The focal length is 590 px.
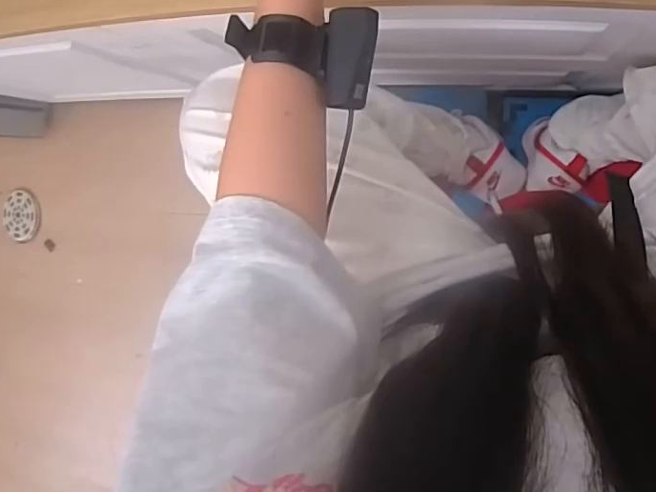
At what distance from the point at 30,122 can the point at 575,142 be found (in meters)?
1.437

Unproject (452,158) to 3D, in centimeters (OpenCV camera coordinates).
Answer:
(15.9, -11.3, 74.1)

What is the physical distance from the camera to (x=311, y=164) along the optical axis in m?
0.407

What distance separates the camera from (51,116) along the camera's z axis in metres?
1.510

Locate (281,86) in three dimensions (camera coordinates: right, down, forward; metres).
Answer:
(-0.033, -0.106, 0.388)

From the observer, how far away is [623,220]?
44.4 cm

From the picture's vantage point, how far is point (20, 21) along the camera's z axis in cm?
58.0

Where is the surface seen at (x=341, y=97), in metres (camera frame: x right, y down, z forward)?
(0.008, -0.100, 0.390)

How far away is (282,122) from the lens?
0.387 metres

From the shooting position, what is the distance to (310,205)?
0.399 metres

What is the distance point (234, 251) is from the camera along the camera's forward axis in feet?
1.181

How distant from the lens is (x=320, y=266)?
37.3 cm

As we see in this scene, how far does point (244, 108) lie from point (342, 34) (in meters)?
0.084

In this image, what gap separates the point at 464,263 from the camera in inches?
18.24
